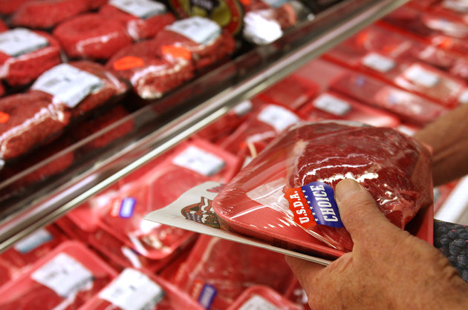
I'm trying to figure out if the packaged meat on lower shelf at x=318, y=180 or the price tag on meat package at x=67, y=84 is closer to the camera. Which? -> Pretty sure it's the packaged meat on lower shelf.
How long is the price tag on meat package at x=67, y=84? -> 8.5 centimetres.
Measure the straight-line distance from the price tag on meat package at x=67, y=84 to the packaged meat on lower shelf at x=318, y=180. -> It comes to 35.5 centimetres.
